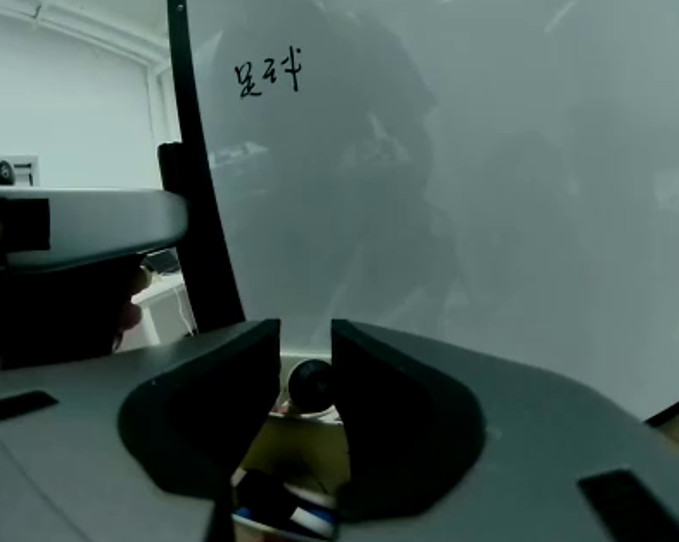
Operator: Please estimate how far the whiteboard @ (529,107) lies from pixel (287,316). (in inches) Leave out the unit.
Robot: 7.3
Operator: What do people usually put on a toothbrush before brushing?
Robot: Toothpaste
Operator: Which is closer: the whiteboard @ (529,107), pixel (154,123)?
Robot: whiteboard @ (529,107)
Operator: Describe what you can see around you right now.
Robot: A large whiteboard with a dark frame fills most of the view, with a few Chinese characters handwritten in black near its upper left. My gripper's two dark fingers are in front of it, and between them I can see a round dark object and a container holding some items. On the left there is a pale wall, part of a grey and black device, and what looks like someone's fingers.
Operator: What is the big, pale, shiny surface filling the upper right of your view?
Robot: It is a whiteboard.
